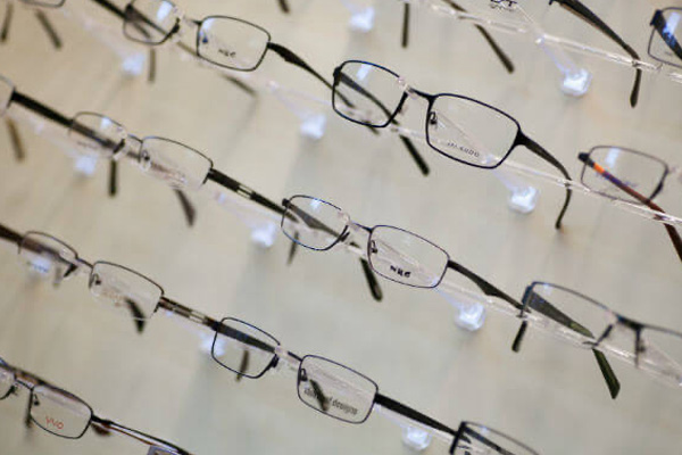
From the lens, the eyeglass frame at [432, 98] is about 789 millimetres away.
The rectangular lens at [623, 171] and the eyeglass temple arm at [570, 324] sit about 91 millimetres from each other.
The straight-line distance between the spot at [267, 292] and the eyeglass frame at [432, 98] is 167 millimetres.
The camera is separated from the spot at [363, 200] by 849 millimetres.
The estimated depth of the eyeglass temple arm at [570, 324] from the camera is 748 millimetres.
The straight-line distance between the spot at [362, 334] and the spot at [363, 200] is 85 millimetres.
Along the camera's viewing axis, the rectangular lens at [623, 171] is 747 millimetres out.
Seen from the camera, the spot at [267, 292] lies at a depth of 852 millimetres.
